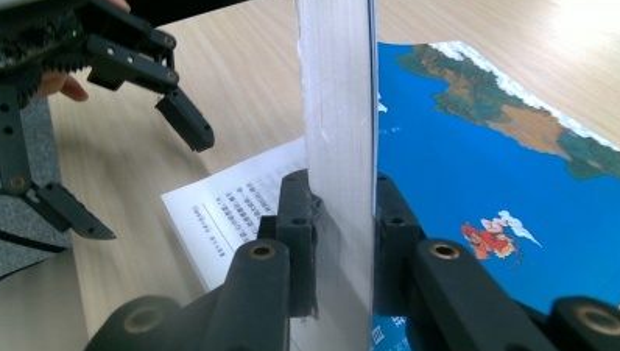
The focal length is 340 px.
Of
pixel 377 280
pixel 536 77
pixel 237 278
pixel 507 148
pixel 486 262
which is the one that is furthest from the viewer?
pixel 536 77

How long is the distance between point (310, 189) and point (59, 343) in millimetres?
249

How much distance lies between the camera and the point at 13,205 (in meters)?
1.000

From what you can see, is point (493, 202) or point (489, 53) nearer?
point (493, 202)

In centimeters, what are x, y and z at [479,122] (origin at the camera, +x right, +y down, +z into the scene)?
(13.4, -4.2, 26.9)

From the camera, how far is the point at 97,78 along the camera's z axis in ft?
0.666

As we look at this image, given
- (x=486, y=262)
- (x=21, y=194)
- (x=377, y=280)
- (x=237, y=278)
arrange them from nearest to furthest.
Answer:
(x=237, y=278) → (x=377, y=280) → (x=21, y=194) → (x=486, y=262)

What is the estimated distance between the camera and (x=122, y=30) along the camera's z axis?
0.192m

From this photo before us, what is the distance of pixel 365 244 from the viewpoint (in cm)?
8.5

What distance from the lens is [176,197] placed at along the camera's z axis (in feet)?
0.755

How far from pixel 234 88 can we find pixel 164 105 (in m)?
0.096

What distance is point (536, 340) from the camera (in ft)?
0.157

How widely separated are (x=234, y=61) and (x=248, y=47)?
25 millimetres

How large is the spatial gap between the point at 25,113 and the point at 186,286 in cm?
143.6

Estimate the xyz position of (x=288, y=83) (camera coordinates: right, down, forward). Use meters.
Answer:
(-0.019, -0.081, 0.300)

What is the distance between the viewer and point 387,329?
0.583ft

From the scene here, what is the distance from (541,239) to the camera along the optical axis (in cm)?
21.1

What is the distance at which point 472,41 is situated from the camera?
333mm

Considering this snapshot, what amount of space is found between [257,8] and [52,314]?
0.338 m

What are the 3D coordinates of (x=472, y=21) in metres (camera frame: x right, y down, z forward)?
(0.169, -0.160, 0.353)

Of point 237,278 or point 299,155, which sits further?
point 299,155

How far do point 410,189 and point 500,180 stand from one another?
65 millimetres

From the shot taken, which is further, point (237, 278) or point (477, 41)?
point (477, 41)
